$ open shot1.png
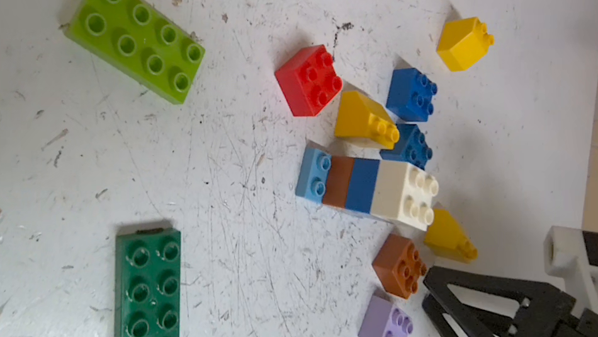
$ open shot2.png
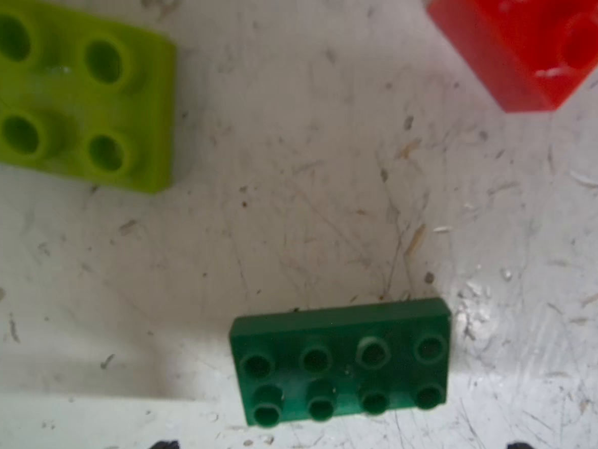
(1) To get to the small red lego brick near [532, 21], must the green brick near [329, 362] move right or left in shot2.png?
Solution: right
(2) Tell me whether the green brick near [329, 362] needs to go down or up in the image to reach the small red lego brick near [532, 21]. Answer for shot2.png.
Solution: up
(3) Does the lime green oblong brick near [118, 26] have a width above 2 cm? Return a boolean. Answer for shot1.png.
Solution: true
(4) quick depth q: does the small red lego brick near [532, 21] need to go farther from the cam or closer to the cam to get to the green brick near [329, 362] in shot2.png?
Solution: farther
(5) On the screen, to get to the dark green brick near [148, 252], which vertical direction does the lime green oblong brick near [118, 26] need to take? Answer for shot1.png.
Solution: down
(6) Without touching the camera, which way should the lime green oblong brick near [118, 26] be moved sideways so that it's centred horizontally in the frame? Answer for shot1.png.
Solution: right
